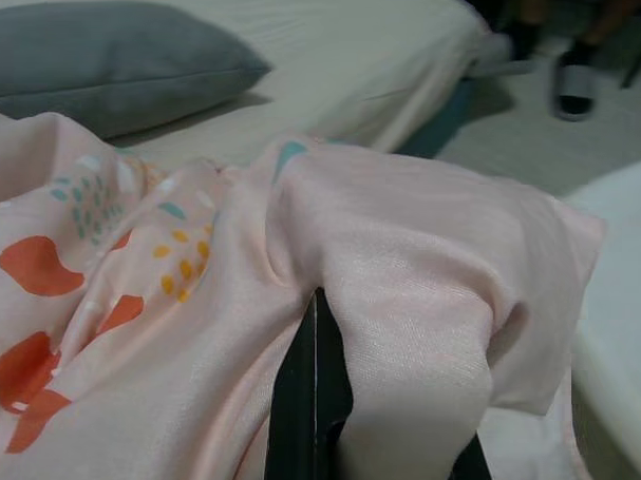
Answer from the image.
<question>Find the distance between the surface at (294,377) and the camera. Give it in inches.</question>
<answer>Maybe 3.0 in.</answer>
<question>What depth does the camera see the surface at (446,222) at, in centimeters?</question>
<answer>It's 9.4 cm away.</answer>
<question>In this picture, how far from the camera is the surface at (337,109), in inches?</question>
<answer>It's about 21.2 in away.</answer>
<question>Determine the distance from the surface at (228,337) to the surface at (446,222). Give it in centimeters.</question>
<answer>roughly 5.6 cm</answer>
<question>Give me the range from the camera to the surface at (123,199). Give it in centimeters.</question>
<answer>It's 19.2 cm away.</answer>
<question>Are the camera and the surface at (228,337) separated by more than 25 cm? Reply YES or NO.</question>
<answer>NO</answer>
